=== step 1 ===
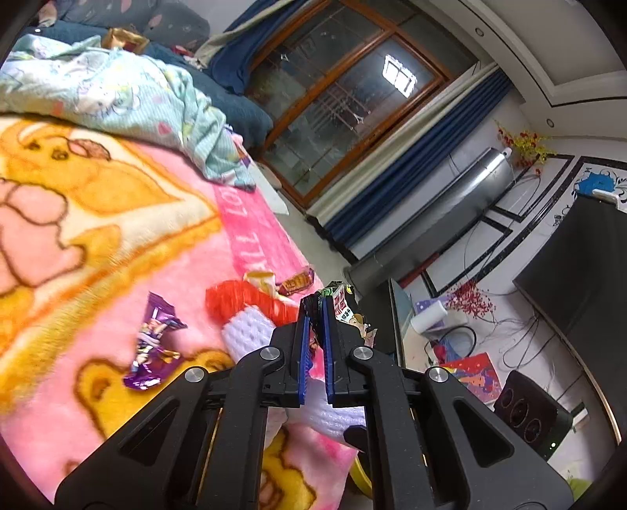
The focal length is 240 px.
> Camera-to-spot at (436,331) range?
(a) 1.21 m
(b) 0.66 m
a
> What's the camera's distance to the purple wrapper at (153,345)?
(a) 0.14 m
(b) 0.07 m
a
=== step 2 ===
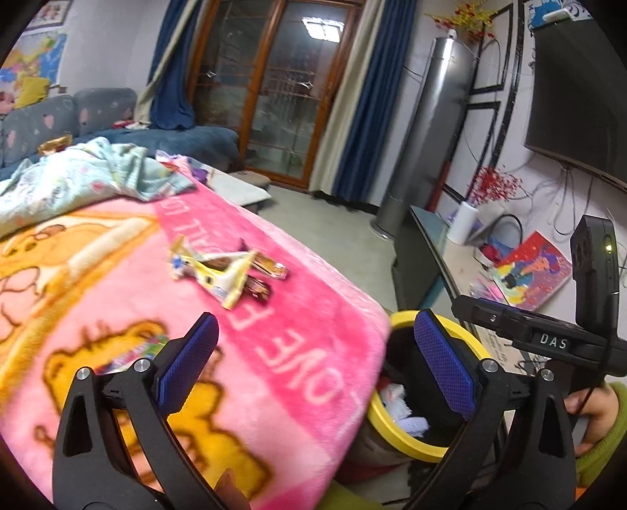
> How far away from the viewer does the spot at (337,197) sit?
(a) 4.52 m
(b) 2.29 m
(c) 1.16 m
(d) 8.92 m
b
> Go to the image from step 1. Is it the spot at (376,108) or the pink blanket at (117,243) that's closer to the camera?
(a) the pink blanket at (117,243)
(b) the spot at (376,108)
a
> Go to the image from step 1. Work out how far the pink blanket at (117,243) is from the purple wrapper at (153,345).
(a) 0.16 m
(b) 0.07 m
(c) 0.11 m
c
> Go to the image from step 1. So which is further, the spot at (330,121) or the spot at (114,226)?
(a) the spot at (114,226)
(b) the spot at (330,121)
b
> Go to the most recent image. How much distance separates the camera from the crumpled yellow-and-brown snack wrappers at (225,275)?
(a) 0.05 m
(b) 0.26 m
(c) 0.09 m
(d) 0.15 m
b
